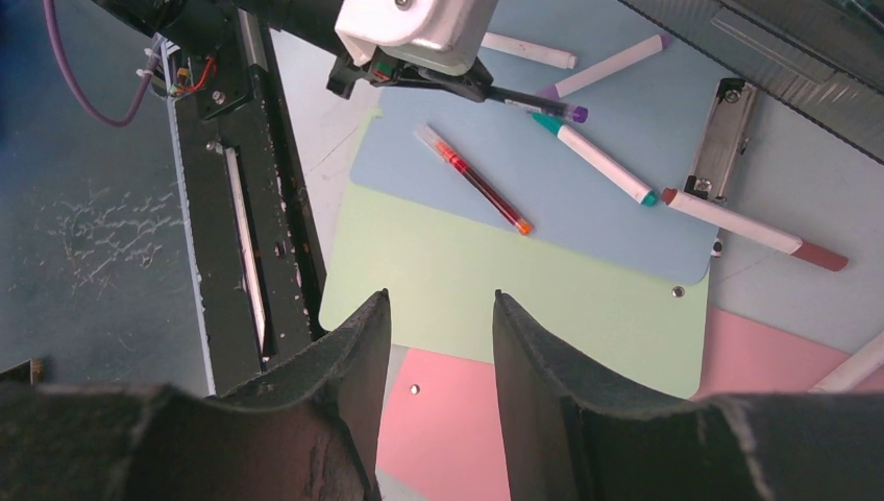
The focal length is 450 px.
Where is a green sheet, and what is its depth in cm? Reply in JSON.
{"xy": [413, 249], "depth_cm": 39.4}
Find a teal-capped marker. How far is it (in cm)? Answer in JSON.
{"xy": [575, 141], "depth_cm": 35.3}
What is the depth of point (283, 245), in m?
0.446
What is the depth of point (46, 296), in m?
0.539
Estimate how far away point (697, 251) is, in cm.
31.6
